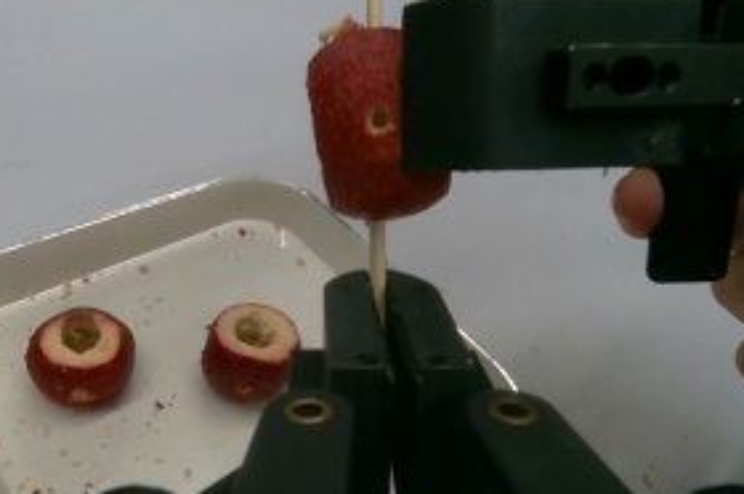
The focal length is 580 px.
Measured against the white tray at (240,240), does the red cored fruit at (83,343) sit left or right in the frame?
left
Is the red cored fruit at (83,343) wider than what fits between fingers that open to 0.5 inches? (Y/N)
Y
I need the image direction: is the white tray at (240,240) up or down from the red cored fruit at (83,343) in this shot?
up
